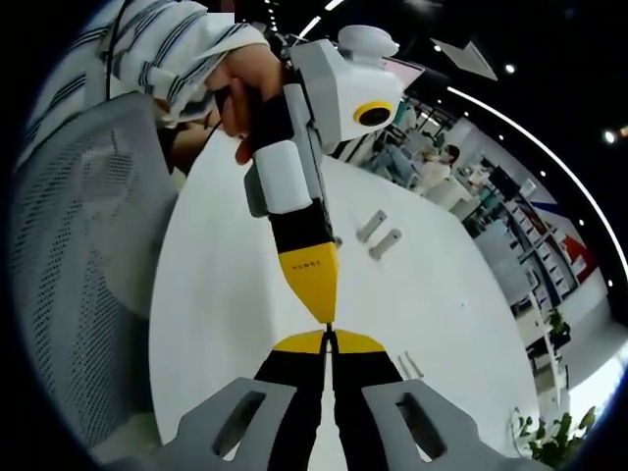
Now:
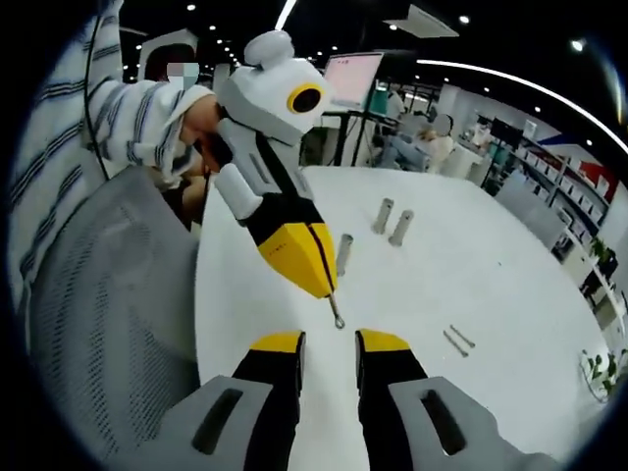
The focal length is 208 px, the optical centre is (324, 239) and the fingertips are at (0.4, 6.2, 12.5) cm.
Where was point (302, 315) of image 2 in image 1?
[273, 308]
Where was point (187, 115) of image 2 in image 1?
[232, 55]
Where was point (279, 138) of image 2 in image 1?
[320, 133]
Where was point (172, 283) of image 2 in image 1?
[139, 228]
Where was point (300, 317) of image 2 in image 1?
[275, 310]
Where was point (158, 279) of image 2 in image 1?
[126, 222]
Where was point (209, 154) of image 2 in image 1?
[237, 111]
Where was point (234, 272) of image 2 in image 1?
[208, 239]
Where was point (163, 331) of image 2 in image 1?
[118, 279]
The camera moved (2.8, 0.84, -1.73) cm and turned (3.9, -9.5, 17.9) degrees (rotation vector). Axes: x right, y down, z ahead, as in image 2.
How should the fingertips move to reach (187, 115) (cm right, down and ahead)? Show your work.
Same point in image 1: (232, 55)
Lens distortion: too large to triangulate
Estimated depth ≈ 13.1 cm
Right of the camera ≈ -12.2 cm
Down from the camera ≈ -11.2 cm
From the fingertips = (right, down, depth) − fingertips = (-12.2, -11.2, 13.1) − (0.4, 6.2, 12.5) = (-12.6, -17.4, 0.6) cm
Would the fingertips close on that exact spot? no
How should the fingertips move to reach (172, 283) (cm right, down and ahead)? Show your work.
Same point in image 1: (139, 228)
Lens distortion: too large to triangulate
Estimated depth ≈ 20.9 cm
Right of the camera ≈ -19.3 cm
Down from the camera ≈ 5.5 cm
From the fingertips = (right, down, depth) − fingertips = (-19.3, 5.5, 20.9) − (0.4, 6.2, 12.5) = (-19.7, -0.7, 8.4) cm
Would the fingertips close on that exact spot? no
